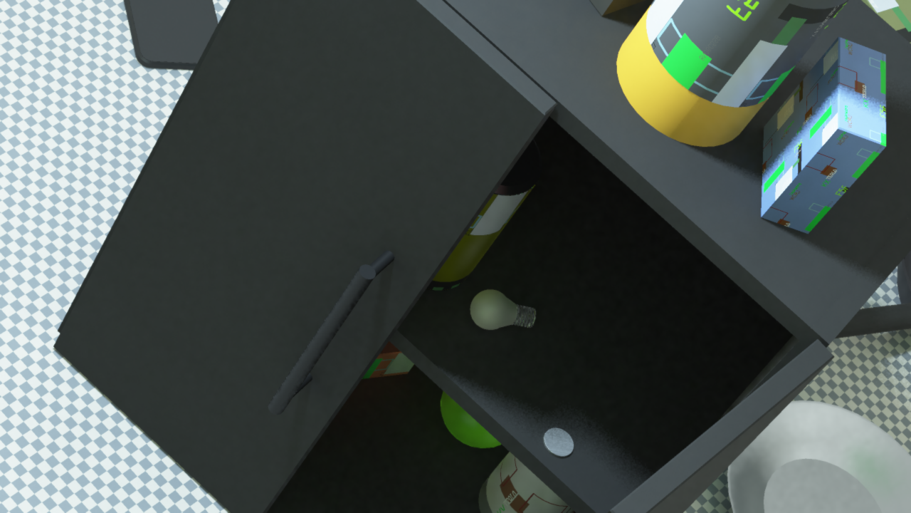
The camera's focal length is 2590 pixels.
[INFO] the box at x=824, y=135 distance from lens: 1.46 meters
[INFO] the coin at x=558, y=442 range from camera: 1.69 meters
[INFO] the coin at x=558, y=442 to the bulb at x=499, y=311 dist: 0.09 meters
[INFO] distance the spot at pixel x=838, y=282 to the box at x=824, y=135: 0.10 meters
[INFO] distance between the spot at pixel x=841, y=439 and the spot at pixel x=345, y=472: 0.45 meters
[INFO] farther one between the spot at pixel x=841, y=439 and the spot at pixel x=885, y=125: The spot at pixel x=841, y=439
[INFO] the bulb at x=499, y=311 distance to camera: 1.70 meters
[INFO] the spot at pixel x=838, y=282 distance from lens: 1.51 meters
